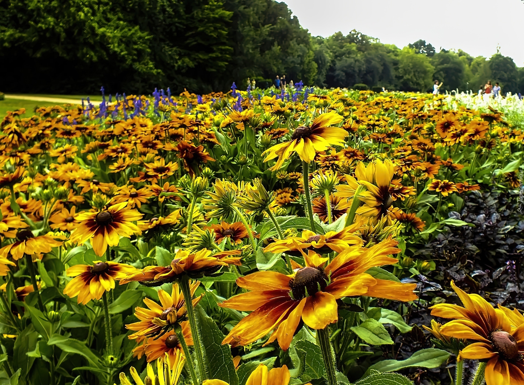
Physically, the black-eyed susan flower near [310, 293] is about 0.11 meters in length.
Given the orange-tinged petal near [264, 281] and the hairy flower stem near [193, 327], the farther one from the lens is the hairy flower stem.
